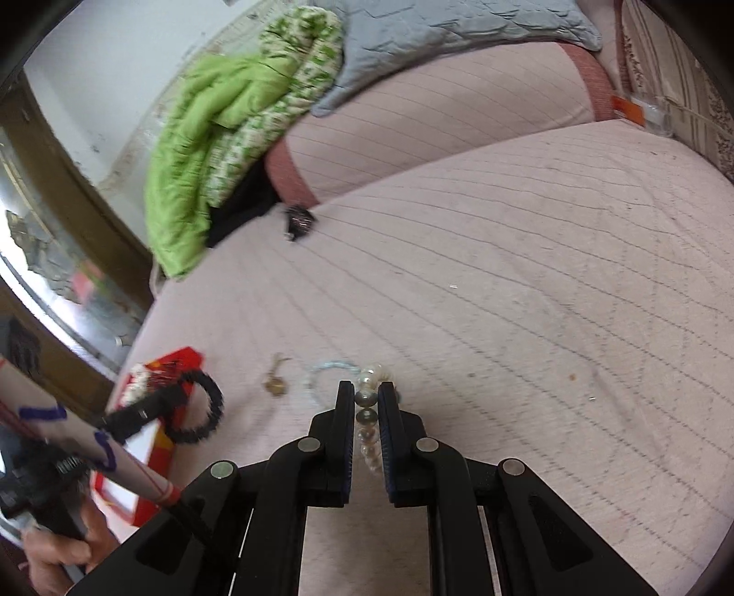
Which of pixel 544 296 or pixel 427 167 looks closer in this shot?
pixel 544 296

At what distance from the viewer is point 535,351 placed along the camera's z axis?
6.48 inches

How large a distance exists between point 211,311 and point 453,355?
41.9 cm

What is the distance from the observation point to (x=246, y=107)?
0.45 m

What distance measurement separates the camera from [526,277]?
0.662 ft

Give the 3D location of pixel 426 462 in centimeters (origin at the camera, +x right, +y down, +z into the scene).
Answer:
(1.7, 4.0, 6.8)

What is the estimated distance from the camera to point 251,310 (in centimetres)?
37.7

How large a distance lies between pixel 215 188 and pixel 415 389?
67.6cm

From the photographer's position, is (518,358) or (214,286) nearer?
(518,358)

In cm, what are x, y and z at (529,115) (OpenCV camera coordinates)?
(30.5, -36.8, 34.7)

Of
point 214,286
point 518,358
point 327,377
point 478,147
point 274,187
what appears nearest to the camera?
point 518,358

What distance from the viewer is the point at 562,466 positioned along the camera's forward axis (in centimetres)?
11.2

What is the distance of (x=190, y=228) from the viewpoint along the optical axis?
63.1cm

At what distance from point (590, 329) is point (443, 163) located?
0.37 m

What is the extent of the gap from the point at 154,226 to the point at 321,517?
2.836 feet

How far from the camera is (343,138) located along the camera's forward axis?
462 millimetres

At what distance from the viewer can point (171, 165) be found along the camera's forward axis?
549 millimetres
